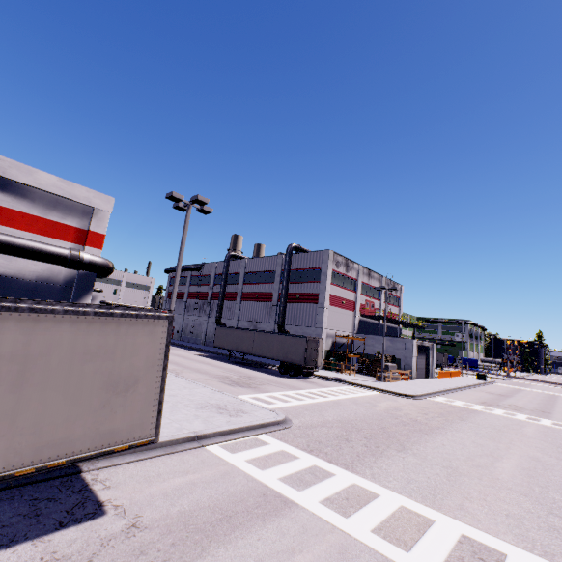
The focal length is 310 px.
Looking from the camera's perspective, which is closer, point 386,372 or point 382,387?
point 382,387

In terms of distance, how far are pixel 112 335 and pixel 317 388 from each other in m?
21.4

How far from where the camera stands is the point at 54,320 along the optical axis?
5.36 m

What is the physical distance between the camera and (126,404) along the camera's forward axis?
6.24 metres

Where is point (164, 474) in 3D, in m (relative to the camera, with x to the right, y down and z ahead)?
(-3.11, 5.18, 8.29)

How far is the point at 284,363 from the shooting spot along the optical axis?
3117cm

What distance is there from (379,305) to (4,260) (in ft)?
153

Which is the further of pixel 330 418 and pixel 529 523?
pixel 330 418

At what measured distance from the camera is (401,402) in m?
23.7

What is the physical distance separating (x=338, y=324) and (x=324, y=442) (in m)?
29.3

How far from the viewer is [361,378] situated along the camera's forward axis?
3396cm

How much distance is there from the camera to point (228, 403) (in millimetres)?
15697

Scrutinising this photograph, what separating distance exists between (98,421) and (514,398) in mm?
42627

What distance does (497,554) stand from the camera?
22.3ft

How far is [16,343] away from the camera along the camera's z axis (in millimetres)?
4980

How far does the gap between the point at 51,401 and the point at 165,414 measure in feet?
26.2

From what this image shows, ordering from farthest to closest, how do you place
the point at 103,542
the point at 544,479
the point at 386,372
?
the point at 386,372 > the point at 544,479 > the point at 103,542

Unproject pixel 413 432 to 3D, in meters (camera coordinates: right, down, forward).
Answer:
(6.62, 7.56, 15.71)

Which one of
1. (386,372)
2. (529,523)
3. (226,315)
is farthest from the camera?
(226,315)

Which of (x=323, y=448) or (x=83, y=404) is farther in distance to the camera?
(x=323, y=448)

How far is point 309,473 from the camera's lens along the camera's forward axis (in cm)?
949

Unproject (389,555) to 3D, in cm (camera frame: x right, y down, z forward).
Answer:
(216, 547, 629)

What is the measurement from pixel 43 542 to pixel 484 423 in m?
22.7
